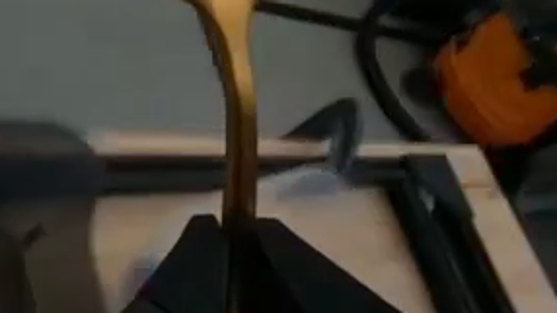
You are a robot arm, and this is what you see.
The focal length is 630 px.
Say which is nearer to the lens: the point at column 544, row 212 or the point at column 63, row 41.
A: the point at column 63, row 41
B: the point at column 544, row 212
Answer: A
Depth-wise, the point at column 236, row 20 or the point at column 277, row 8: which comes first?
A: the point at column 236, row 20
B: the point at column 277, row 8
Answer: A
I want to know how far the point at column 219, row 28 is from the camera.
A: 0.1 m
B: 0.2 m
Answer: A
